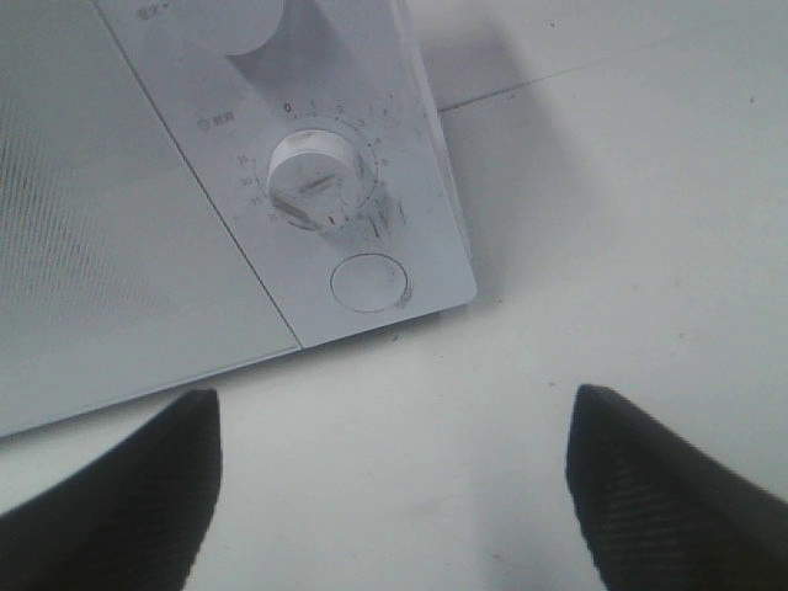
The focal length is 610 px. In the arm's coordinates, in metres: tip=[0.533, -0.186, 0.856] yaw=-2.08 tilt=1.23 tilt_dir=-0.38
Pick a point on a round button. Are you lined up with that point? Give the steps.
Round button: at (371, 281)
Where the gripper would land if lowered straight down: below the picture
Error right in the picture ≈ -0.036 m
Error up in the picture ≈ 0.140 m
Picture right, in the arm's axes = (cos(yaw), sin(yaw)) = (cos(-2.08), sin(-2.08)) = (-0.487, -0.873)
Picture up, in the arm's axes = (-sin(yaw), cos(yaw)) = (0.873, -0.487)
Move = error right * picture right + error up * picture up = -0.036 * (-0.487, -0.873) + 0.140 * (0.873, -0.487) = (0.140, -0.037) m
Target = tip + move = (0.533, -0.186) + (0.140, -0.037) = (0.673, -0.223) m
Length of the move = sqrt(0.140^2 + (-0.037)^2) = 0.145 m
Lined up (within 0.02 m)? 0.145 >= 0.02, so no
